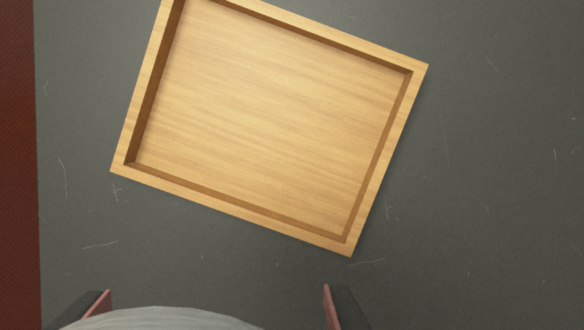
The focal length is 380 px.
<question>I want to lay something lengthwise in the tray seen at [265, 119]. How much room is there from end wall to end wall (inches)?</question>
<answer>7 inches</answer>
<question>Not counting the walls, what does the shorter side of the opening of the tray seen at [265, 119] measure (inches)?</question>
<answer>5 inches</answer>
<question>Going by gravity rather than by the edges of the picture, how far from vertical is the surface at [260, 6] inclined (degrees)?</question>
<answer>90°</answer>
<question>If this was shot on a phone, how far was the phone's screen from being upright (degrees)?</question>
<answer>82°</answer>
